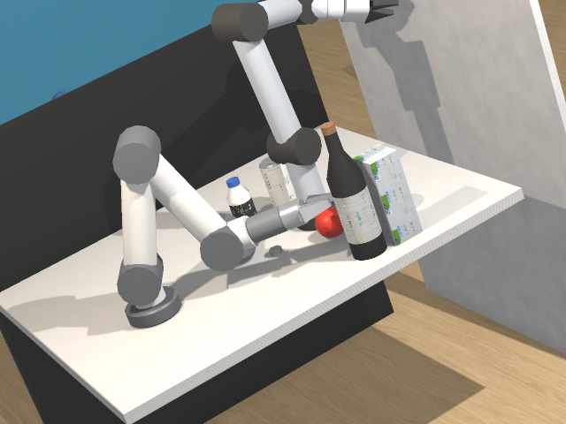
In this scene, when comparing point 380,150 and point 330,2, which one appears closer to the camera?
point 380,150

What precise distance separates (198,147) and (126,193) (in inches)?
28.46

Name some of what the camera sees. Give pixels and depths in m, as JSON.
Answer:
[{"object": "box", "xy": [389, 193], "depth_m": 3.140}, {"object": "bottle", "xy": [352, 200], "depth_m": 3.108}]

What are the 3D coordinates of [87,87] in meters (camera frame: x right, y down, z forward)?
(-0.474, -0.300, 3.649)

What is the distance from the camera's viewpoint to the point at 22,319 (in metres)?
3.469

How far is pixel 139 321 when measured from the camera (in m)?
3.210

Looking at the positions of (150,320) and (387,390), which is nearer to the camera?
(150,320)

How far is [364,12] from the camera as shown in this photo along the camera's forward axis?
3.508 m

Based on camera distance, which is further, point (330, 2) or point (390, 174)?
point (330, 2)

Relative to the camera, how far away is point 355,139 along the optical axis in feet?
12.475

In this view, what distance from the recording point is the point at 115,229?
12.347 ft

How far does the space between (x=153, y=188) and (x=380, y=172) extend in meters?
0.471

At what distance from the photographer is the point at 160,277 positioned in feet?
10.489

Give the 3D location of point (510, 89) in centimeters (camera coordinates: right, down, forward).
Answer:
(50.8, -27.3, 336.5)

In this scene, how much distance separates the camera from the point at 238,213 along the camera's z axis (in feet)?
11.351

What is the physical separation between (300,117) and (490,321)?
73.8 cm

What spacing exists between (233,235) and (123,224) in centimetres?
23.3

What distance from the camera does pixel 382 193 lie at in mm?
3131
